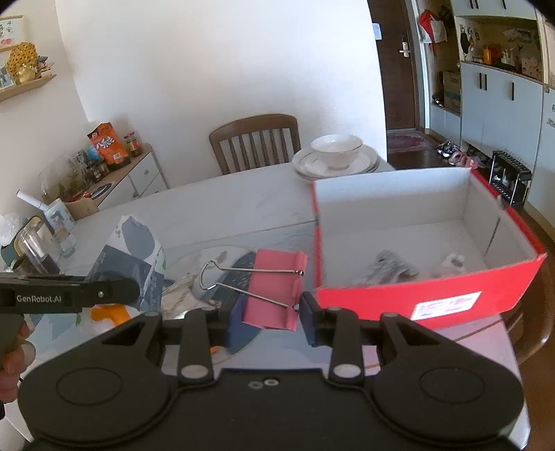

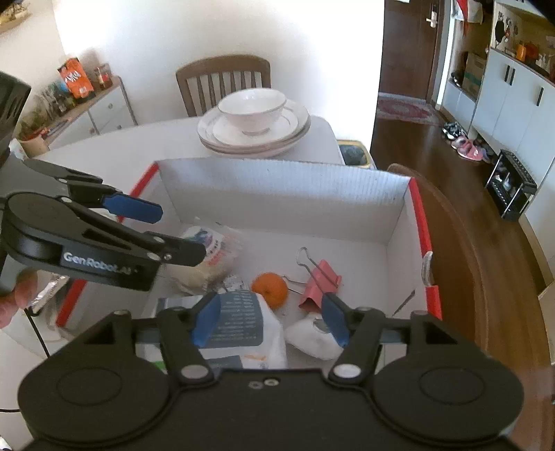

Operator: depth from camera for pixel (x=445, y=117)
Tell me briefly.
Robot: From the lens, pixel (x=445, y=117) is about 207.9 centimetres away.
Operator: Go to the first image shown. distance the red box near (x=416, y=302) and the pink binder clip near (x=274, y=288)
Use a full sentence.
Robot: A straight line from the red box near (x=416, y=302) to the pink binder clip near (x=274, y=288) would be 16.2 centimetres long.
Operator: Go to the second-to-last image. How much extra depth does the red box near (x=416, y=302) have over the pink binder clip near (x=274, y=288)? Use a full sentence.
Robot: With the pink binder clip near (x=274, y=288) set to zero depth, the red box near (x=416, y=302) sits at 7.4 centimetres.
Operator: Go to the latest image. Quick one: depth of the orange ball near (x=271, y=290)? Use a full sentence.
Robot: In camera coordinates, the orange ball near (x=271, y=290) has a depth of 24.3 centimetres.
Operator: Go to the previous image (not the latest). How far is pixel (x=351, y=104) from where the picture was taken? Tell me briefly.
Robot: The distance between the lens and pixel (x=351, y=104) is 116.4 centimetres.
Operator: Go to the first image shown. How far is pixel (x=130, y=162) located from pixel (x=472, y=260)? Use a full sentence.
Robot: The actual distance between pixel (x=130, y=162) and pixel (x=472, y=260) is close to 141.2 centimetres.
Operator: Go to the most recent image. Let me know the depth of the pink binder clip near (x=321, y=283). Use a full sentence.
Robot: From the lens, the pink binder clip near (x=321, y=283) is about 24.7 centimetres away.
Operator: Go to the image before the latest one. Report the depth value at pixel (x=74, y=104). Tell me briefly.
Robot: The distance between the lens and pixel (x=74, y=104) is 100.0 centimetres.
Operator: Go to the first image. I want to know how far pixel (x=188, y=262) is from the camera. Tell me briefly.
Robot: The distance between the lens and pixel (x=188, y=262) is 47.6 centimetres.
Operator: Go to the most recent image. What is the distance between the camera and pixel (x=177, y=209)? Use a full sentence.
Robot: As far as I can tell, pixel (x=177, y=209) is 32.1 centimetres from the camera.
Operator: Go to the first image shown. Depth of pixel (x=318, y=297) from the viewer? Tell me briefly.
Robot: In camera coordinates, pixel (x=318, y=297) has a depth of 23.1 centimetres.
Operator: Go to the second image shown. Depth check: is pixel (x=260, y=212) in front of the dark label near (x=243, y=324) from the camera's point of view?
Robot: nope
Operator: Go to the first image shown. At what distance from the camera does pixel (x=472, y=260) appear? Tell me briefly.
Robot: In camera coordinates, pixel (x=472, y=260) has a depth of 31.5 centimetres.
